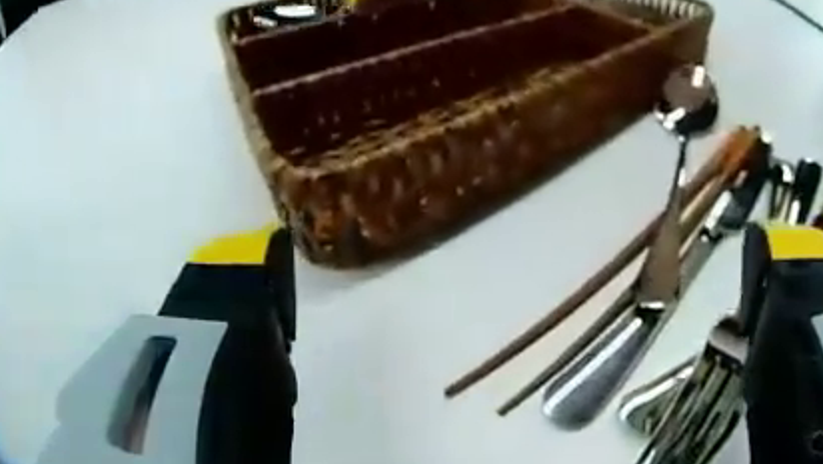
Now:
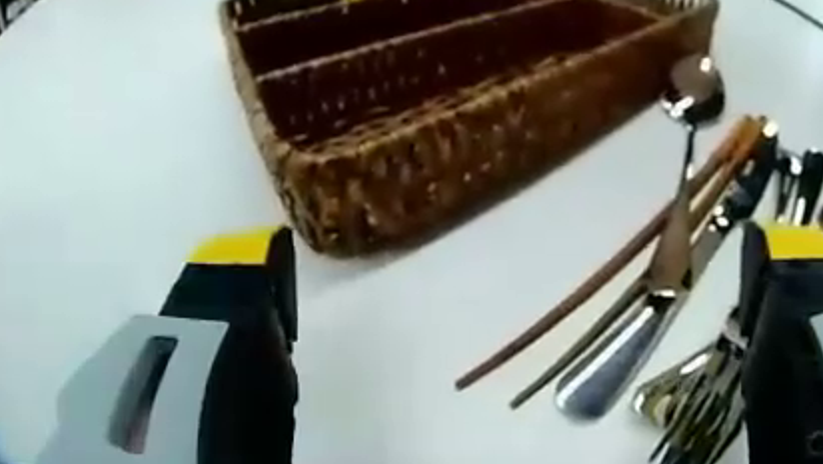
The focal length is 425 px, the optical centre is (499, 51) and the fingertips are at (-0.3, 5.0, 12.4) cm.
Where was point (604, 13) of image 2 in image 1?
[598, 24]
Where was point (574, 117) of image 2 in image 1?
[564, 131]
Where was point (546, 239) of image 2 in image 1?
[536, 250]
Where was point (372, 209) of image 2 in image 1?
[365, 222]
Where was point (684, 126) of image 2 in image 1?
[676, 137]
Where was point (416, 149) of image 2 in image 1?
[408, 163]
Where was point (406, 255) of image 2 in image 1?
[399, 265]
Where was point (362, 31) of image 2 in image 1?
[358, 44]
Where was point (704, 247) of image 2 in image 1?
[694, 257]
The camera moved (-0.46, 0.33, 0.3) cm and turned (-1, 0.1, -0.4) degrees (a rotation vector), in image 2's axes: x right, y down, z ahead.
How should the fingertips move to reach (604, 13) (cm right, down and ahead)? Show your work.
Match in image 1: (598, 24)
Lens distortion: small
Without the rotation = (598, 24) rotated by (1, -0.1, 0.4) degrees = (598, 17)
Parallax in x = 598 - 604 = -6 px, too small to triangulate
Estimated depth ≈ 31.2 cm
Right of the camera = (x - centre x) × depth / focal length = (604 - 499) × 31.2 / 425 = 7.7 cm
Down from the camera = (y - centre y) × depth / focal length = (13 - 51) × 31.2 / 425 = -2.8 cm
Offset = (right, down, depth) - fingertips = (7.7, -2.8, 31.2) - (-0.3, 5.0, 12.4) = (8.0, -7.8, 18.8) cm
Is that point where the fingertips would close? no
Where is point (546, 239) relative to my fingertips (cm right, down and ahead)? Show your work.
Match in image 1: (536, 250)
Lens distortion: significant, but it mostly cancels in the depth
Without the rotation = (536, 250) rotated by (1, -0.1, 0.4) degrees = (534, 241)
Parallax in x = 534 - 546 = -12 px
Pixels from centre = 534 - 499 = 35 px
Depth = (focal length × move right - pixels from centre × move ahead) / parallax = (425 × (-0.46) - 35 × 0.3) / (-12) = (-195.5 - 10.5) / (-12) = -206 / (-12) = 17.2 cm
Right of the camera ≈ 2.0 cm
Down from the camera ≈ 8.2 cm
Offset = (right, down, depth) - fingertips = (2.0, 8.2, 17.2) - (-0.3, 5.0, 12.4) = (2.3, 3.2, 4.8) cm
Is that point where the fingertips would close? no
